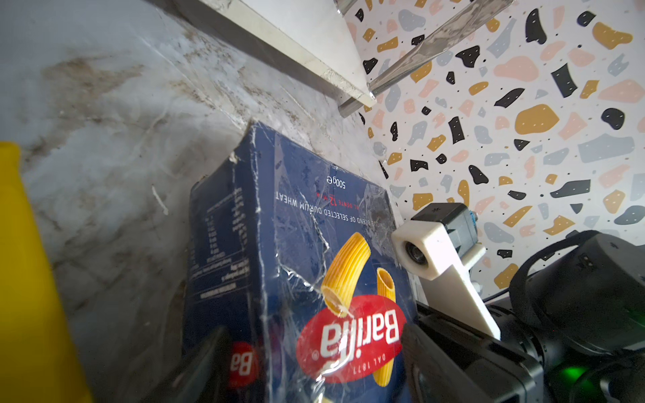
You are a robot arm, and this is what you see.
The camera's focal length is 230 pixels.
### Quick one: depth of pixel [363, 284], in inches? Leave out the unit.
5.6

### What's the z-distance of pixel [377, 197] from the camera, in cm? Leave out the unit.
20.4

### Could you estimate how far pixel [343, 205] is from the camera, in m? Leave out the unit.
0.170

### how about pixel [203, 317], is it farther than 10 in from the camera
No.

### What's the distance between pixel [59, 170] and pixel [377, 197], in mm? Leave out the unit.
201

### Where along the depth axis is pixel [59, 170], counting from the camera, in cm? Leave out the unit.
10.8

